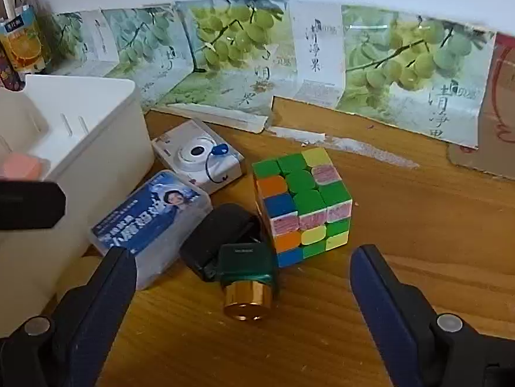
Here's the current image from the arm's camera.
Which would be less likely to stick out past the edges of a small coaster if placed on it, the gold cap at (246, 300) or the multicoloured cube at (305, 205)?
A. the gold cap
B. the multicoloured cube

A.

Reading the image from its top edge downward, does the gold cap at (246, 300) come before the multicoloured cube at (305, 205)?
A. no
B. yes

A.

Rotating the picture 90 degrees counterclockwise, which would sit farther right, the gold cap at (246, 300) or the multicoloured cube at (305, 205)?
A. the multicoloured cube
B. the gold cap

B.

